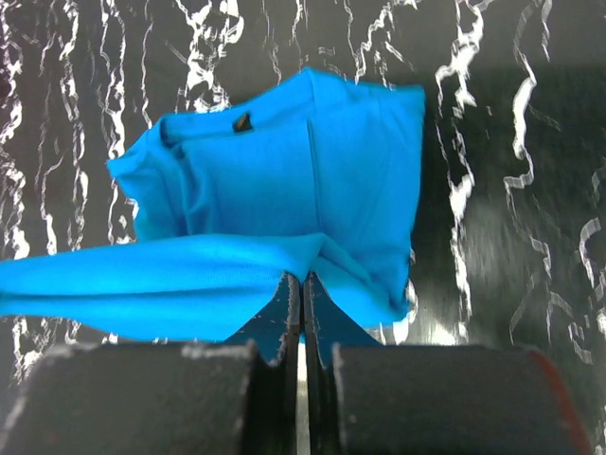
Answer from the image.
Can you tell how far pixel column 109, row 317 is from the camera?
218 mm.
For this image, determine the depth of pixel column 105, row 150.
376 mm.
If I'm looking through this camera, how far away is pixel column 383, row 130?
273 mm.
